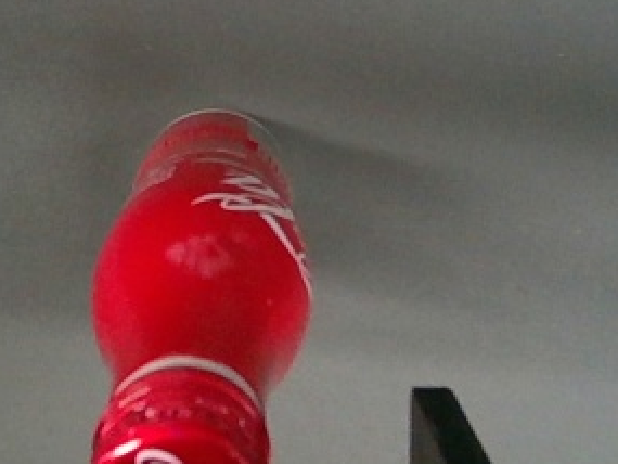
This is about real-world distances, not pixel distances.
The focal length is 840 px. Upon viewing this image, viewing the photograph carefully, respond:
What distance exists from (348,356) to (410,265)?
0.042m

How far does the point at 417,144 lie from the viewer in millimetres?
298

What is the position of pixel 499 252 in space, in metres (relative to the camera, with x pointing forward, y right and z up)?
(0.315, 0.069, -0.006)

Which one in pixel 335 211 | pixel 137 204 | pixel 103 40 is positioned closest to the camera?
pixel 137 204

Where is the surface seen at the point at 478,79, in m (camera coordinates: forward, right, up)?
(0.293, 0.059, 0.054)

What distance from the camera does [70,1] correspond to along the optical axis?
270mm

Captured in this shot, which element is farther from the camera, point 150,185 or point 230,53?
point 230,53

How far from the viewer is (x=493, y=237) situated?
0.313 metres

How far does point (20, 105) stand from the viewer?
0.281 metres

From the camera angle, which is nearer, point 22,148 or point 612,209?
point 22,148

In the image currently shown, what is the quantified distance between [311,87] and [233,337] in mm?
155

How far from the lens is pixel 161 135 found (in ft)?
0.924

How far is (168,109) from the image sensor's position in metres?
0.286

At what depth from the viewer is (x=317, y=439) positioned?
1.095 feet

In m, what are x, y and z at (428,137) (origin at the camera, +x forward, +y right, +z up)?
(0.298, 0.042, 0.034)

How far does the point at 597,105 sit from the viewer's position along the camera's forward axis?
30.0cm

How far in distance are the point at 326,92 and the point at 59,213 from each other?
10.4cm

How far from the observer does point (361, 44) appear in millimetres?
285

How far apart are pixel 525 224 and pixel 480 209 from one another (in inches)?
0.71

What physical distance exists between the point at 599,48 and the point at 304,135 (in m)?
0.106

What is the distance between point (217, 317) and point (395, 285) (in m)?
0.168

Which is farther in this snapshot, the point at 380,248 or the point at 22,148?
the point at 380,248

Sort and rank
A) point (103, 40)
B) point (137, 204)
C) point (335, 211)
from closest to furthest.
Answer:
point (137, 204)
point (103, 40)
point (335, 211)
